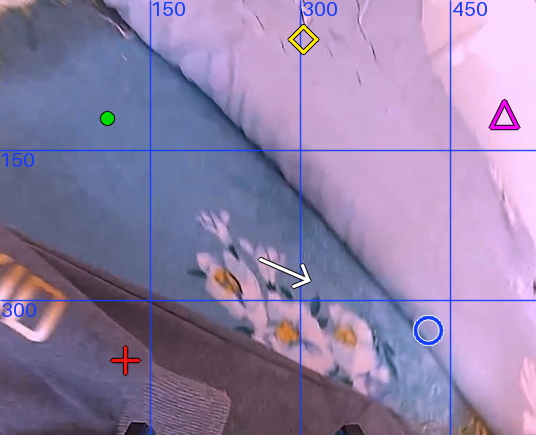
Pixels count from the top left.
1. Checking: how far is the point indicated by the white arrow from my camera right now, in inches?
around 15.2 in
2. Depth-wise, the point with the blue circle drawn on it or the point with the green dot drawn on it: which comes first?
the point with the green dot drawn on it
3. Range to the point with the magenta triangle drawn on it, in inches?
around 60.0 in
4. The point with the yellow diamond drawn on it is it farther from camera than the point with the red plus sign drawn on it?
yes
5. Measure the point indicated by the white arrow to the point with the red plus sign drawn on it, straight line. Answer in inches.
around 9.3 in
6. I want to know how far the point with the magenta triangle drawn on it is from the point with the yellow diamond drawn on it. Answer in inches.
around 52.3 in
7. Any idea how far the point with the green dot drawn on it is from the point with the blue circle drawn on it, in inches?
around 16.1 in
